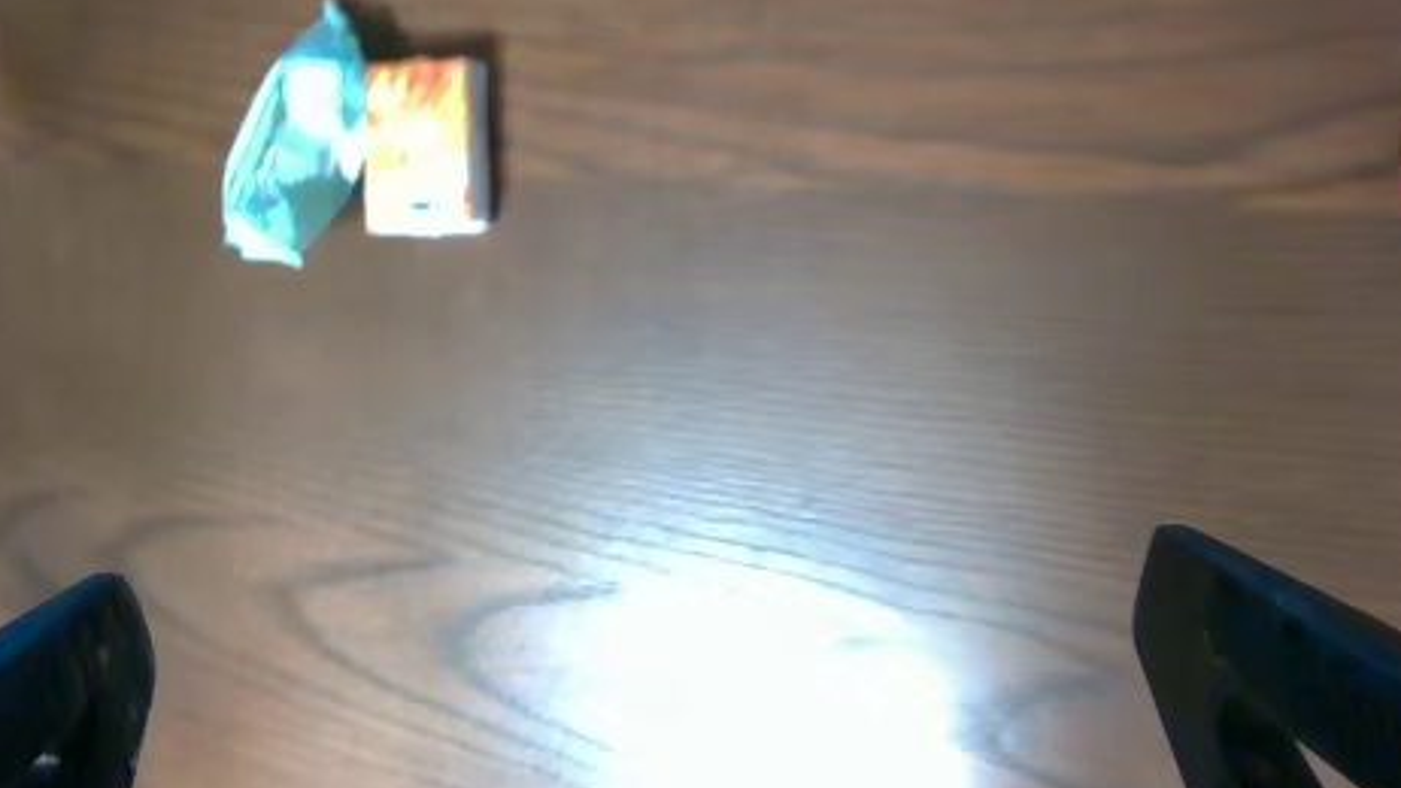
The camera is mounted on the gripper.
A gripper closing on the crinkly teal plastic packet near (x=295, y=162) needs an opening of about 5.4 cm.
Physically, the crinkly teal plastic packet near (x=295, y=162) is about 11.2 cm in length.
